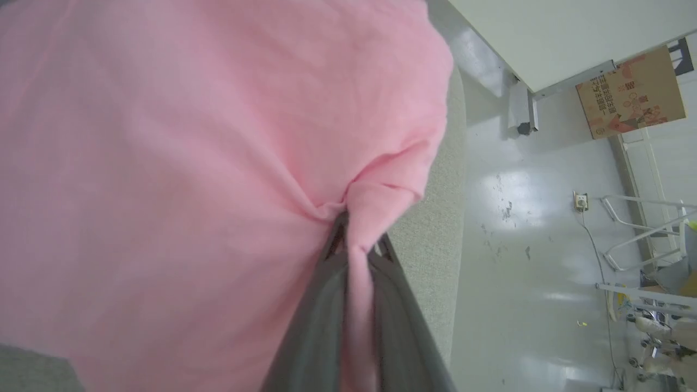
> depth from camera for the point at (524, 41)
38.9 in.
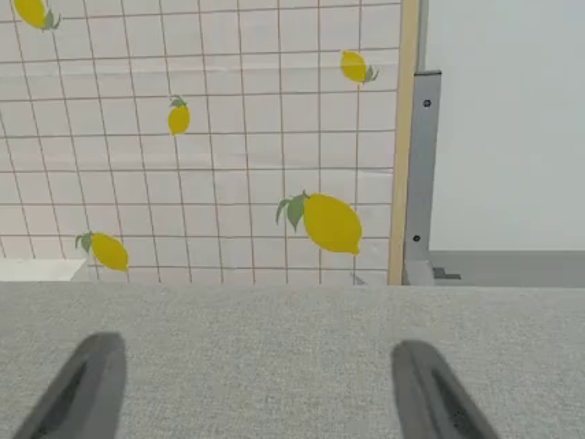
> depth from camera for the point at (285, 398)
13.0 in.
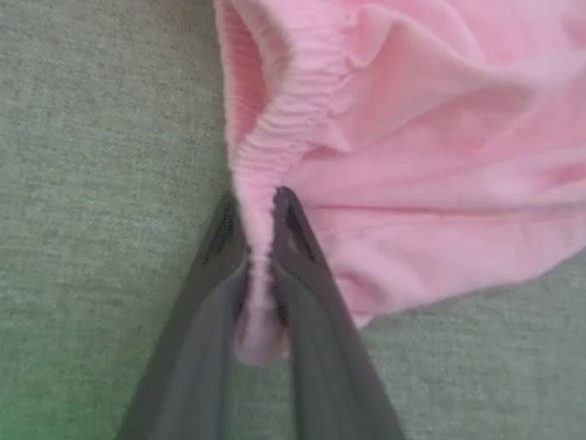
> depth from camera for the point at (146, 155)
3.7 in.
